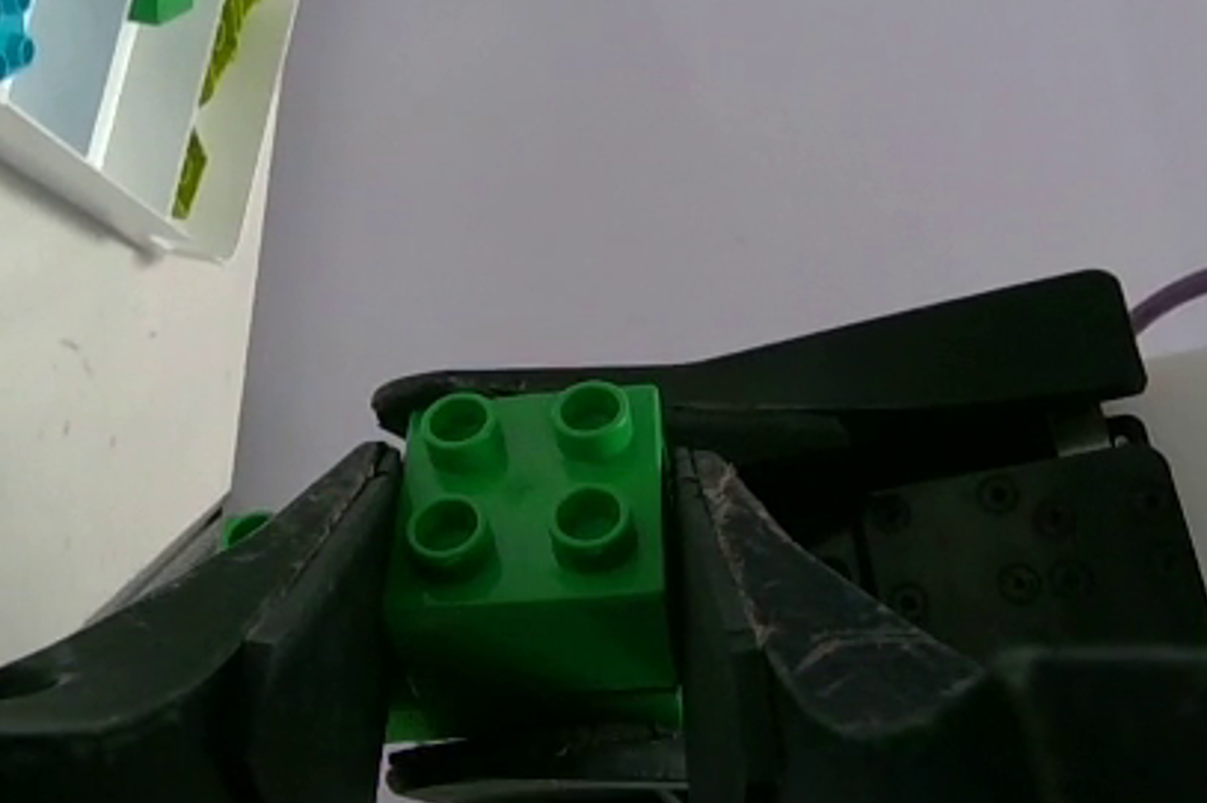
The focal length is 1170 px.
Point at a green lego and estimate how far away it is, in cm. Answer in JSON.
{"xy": [526, 597], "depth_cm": 12.2}
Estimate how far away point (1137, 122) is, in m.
0.706
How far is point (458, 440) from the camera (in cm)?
14.0
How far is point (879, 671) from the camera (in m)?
0.077
